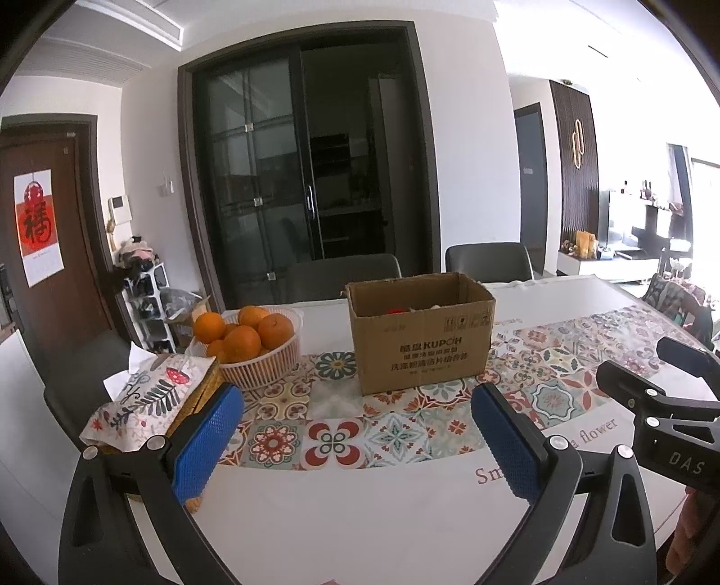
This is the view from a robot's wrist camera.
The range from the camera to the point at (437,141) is 4.5 feet.
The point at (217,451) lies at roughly 0.3 feet from the camera.
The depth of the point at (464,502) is 0.8 feet.
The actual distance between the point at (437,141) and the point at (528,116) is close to 7.5 feet.
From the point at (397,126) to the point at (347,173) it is 1.5 feet.
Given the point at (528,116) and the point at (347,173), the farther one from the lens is the point at (528,116).
